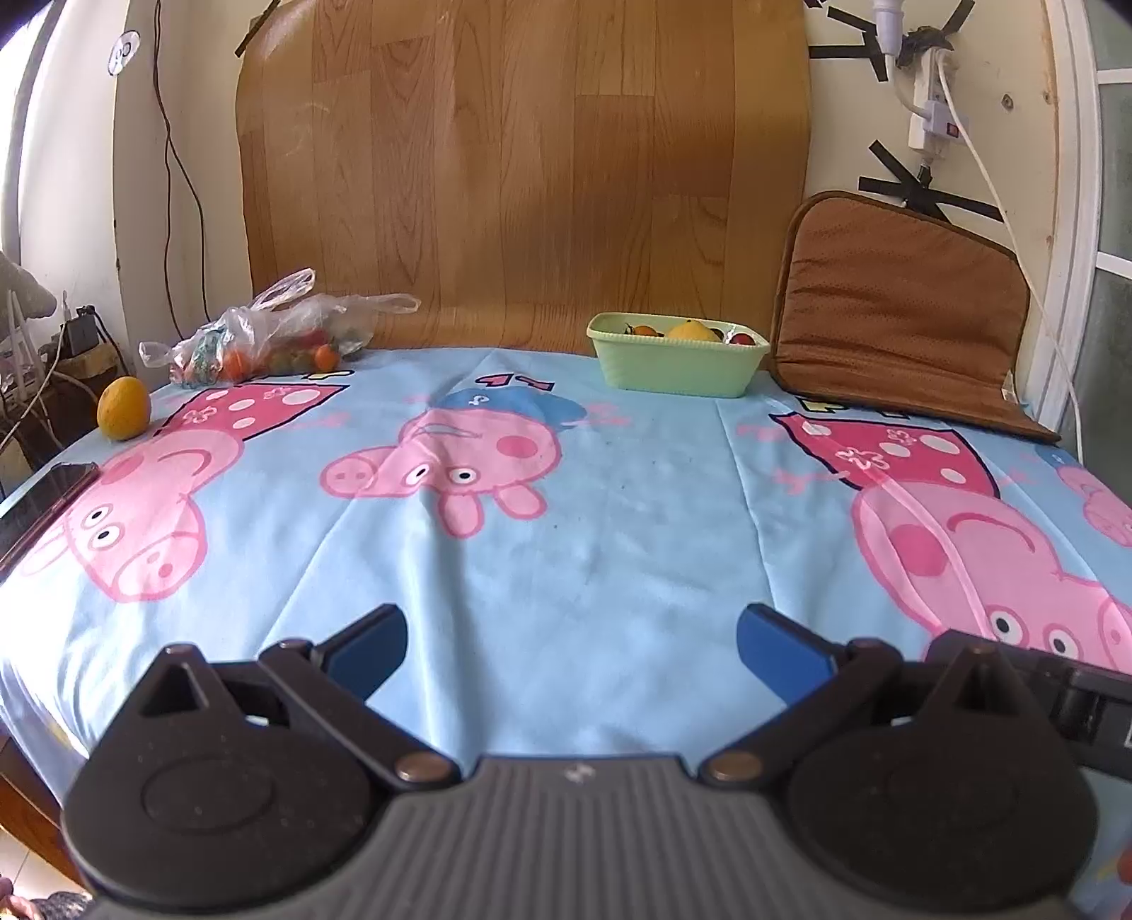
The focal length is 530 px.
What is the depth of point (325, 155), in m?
0.54
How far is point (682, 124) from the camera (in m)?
0.48
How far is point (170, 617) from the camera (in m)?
0.20
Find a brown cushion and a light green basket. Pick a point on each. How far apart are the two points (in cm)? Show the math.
Brown cushion: pixel (898, 308), depth ≈ 54.1 cm
Light green basket: pixel (634, 362), depth ≈ 46.5 cm
Difference across the image ≈ 36.1 cm
Depth difference = 54.1 − 46.5 = 7.6 cm
Straight-line distance = √(difference across the image² + depth difference²) = √(36.1² + 7.6²) = 36.9 cm
